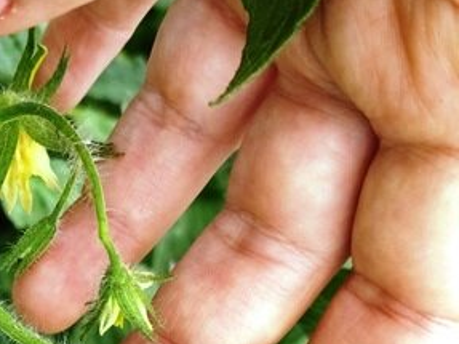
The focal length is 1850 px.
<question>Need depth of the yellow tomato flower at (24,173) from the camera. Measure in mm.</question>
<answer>approximately 306 mm</answer>
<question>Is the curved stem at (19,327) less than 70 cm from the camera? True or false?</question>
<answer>true</answer>
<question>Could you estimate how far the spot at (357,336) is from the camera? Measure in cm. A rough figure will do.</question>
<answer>approximately 34 cm</answer>
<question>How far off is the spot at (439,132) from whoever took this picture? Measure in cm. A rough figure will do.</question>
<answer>approximately 32 cm</answer>
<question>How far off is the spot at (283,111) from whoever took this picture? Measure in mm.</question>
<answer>approximately 346 mm</answer>
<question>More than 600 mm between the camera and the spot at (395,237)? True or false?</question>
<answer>false</answer>
